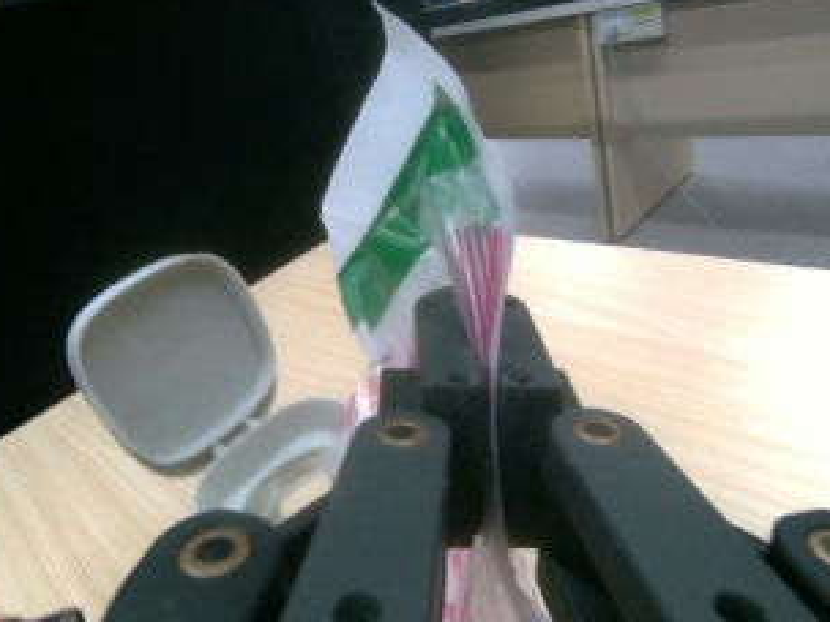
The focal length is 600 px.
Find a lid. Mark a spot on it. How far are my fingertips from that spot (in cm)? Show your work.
Where the fingertips would meet: pixel (455, 329), depth ≈ 11.2 cm
Lid: pixel (170, 358), depth ≈ 23.5 cm
Ahead = object depth - fingertip depth = 23.5 - 11.2 = 12.3 cm
Right of the fingertips ≈ -10.3 cm
Down from the fingertips ≈ 1.9 cm
Total distance = √(ahead² + right² + down²) = √(12.3² + (-10.3)² + 1.9²) = 16.2 cm
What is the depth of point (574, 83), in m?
1.701
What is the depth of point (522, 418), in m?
0.079
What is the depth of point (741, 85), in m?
1.463
